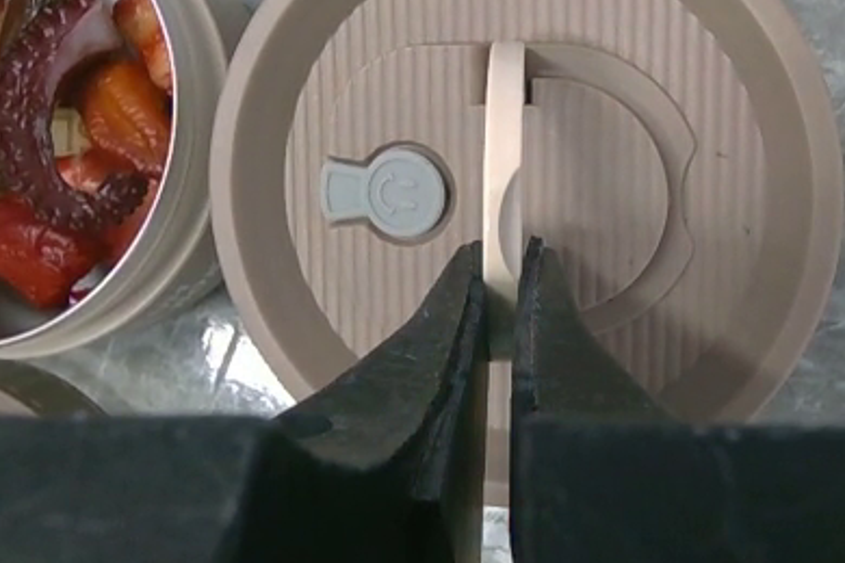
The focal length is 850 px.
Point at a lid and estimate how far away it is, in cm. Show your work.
Position in the image: (657, 133)
Edges: (216, 120), (839, 158)
Apparent span = sqrt((839 - 216)**2 + (158 - 120)**2) = 624 px
Real span ~ 11.1 cm
Depth = focal length * real span / apparent span = 850 * 11.1 / 624 = 15.1 cm
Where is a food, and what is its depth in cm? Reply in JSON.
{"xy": [40, 217], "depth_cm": 21.0}
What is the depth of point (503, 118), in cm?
13.6
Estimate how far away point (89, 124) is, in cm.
21.4
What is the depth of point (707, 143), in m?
0.15
